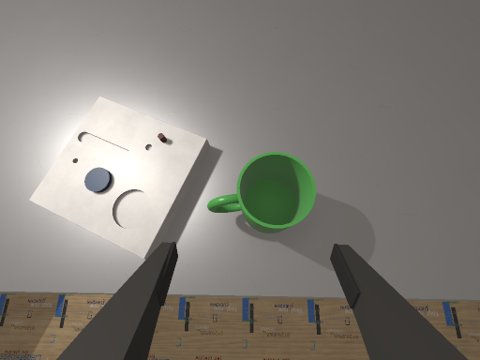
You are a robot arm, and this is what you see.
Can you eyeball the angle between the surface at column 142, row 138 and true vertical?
approx. 90 degrees
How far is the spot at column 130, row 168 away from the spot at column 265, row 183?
approx. 18.3 centimetres
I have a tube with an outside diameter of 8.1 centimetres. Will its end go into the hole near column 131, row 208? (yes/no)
no
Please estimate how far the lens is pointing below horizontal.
approx. 74 degrees
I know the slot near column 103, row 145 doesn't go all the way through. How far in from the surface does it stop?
approx. 0.5 centimetres
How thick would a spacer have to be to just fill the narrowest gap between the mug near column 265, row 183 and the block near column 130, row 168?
approx. 5.1 centimetres
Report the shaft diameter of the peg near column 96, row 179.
approx. 3.3 centimetres
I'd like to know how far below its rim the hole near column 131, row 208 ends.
approx. 0.5 centimetres
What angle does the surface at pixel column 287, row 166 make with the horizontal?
approx. 90 degrees
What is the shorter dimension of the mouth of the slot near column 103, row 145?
approx. 1.6 centimetres
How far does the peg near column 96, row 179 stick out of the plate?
approx. 0.6 centimetres
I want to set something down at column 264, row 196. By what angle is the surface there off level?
approx. 0 degrees
